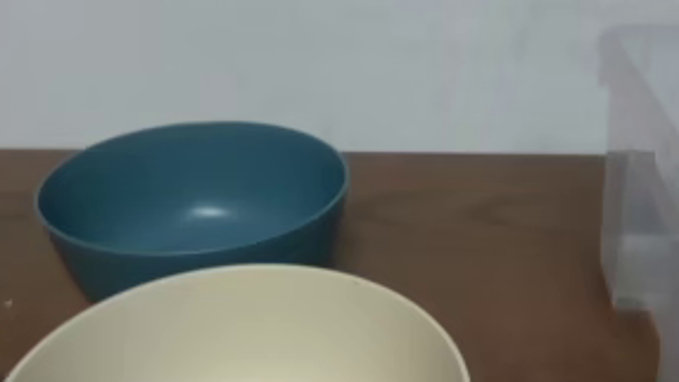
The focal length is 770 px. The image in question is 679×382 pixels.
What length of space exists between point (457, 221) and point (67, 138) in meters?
0.322

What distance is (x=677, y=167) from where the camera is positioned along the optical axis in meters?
0.260

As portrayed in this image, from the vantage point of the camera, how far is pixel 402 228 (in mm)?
496

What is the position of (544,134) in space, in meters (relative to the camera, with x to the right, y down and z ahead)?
(0.157, -0.043, 0.588)

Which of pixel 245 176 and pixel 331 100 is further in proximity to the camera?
pixel 331 100

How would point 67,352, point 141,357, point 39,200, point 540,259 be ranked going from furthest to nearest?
1. point 540,259
2. point 39,200
3. point 141,357
4. point 67,352

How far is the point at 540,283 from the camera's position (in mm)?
432

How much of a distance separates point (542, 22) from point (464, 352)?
0.912 ft

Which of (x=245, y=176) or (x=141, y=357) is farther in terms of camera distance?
(x=245, y=176)

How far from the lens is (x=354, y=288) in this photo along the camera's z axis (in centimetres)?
31.8

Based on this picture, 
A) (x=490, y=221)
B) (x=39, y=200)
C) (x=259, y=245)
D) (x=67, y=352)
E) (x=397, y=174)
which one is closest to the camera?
(x=67, y=352)

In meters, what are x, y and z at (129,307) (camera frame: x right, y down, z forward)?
(-0.086, 0.048, 0.320)

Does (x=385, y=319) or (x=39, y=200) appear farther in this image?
(x=39, y=200)

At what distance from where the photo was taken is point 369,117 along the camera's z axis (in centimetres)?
59.6

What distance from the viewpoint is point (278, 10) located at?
56.9cm

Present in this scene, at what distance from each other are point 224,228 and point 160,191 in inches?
1.78

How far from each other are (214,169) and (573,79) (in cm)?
27.0

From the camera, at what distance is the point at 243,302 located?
0.335m

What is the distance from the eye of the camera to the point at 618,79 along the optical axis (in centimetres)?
36.2

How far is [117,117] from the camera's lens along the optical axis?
0.617 metres

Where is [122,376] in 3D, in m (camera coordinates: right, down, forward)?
(-0.088, 0.076, 0.314)

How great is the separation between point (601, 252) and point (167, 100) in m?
0.345

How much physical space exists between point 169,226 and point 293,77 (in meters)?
0.165
